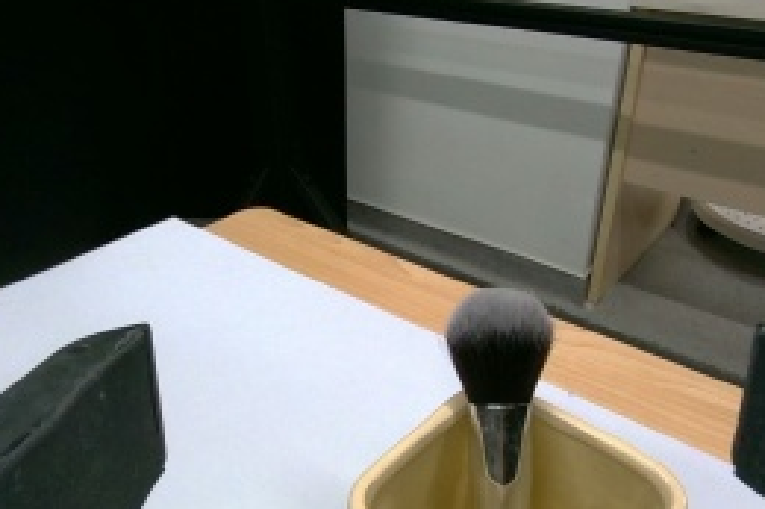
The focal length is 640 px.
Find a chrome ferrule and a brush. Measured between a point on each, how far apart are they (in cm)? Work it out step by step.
Chrome ferrule: at (501, 419), depth ~ 20.4 cm
Brush: at (501, 330), depth ~ 20.2 cm
Difference across the image ~ 2.8 cm
Depth difference = 20.4 - 20.2 = 0.2 cm
Total distance = sqrt(difference across the image**2 + depth difference**2) = sqrt(2.8**2 + 0.2**2) = 2.8 cm
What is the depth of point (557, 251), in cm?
156.4
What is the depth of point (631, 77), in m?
1.276
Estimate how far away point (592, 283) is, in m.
1.538
